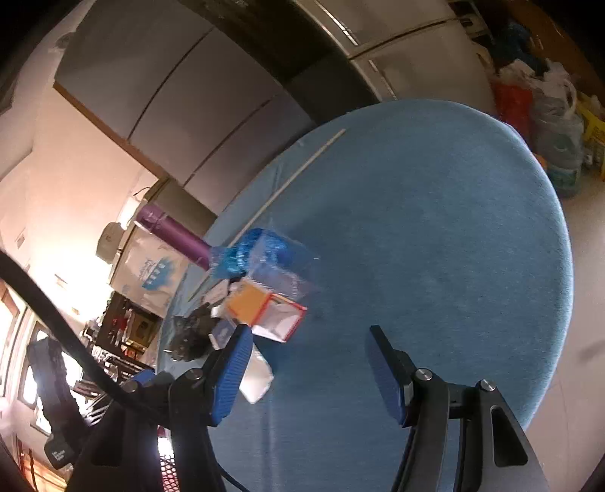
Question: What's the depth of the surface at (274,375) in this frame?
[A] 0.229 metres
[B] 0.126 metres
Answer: [A]

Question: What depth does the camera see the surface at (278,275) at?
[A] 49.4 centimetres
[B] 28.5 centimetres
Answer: [B]

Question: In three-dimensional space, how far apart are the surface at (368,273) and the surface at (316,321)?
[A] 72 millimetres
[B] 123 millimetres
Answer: [A]

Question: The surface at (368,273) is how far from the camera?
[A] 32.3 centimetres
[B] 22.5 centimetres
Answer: [B]

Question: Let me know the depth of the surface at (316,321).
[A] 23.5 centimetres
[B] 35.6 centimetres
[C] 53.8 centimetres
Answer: [A]

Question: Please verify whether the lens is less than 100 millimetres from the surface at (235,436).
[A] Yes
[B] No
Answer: [B]

